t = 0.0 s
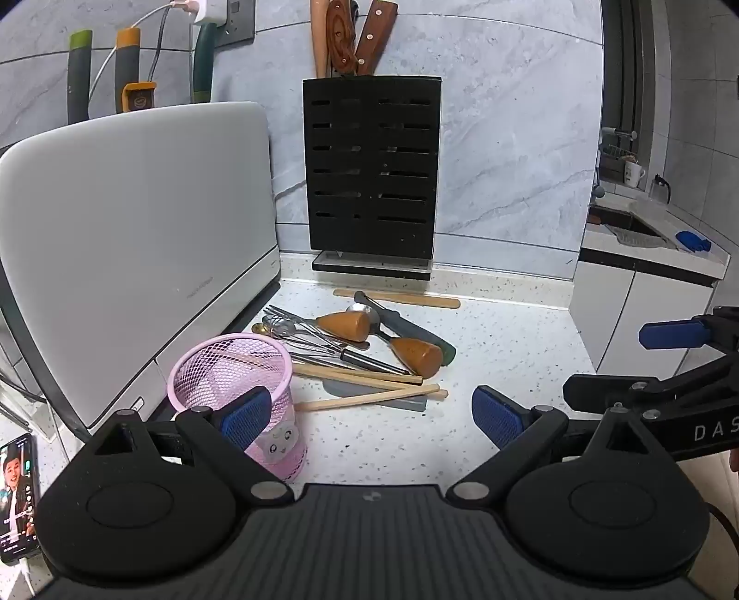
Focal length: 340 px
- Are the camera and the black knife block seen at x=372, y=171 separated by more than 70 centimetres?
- No
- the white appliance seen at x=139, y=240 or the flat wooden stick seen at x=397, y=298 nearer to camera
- The white appliance
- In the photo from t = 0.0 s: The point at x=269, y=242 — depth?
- 47.4 centimetres
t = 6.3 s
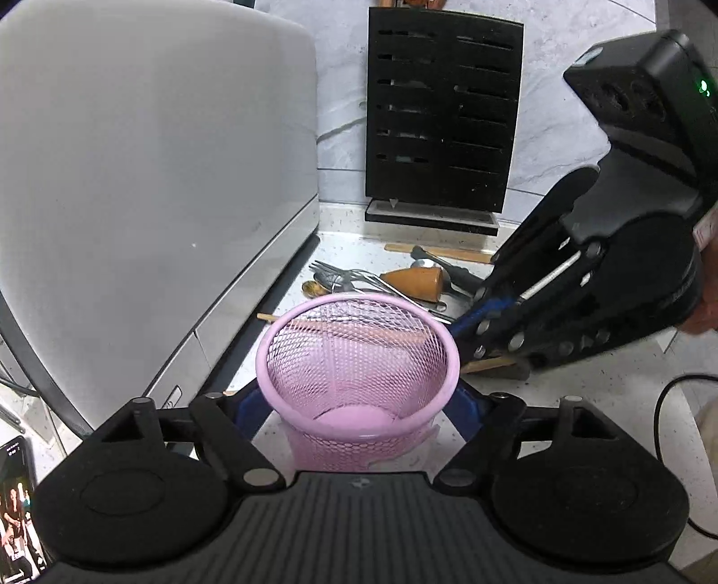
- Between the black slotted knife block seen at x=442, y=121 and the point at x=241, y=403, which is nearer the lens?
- The point at x=241, y=403
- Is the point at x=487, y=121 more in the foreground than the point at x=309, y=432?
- No
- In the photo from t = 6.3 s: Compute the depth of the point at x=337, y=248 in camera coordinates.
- 42.3 centimetres
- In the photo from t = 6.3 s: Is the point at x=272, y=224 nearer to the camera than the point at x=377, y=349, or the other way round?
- The point at x=377, y=349
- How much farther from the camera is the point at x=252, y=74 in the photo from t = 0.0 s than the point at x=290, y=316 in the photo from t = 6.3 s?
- 23.1 centimetres
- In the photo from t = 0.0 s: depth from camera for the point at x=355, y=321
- 37.9 centimetres
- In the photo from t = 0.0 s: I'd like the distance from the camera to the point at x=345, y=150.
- 37.7 centimetres
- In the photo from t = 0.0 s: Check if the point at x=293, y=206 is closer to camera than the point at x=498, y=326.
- No
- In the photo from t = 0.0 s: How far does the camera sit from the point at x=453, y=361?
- 36.3 centimetres
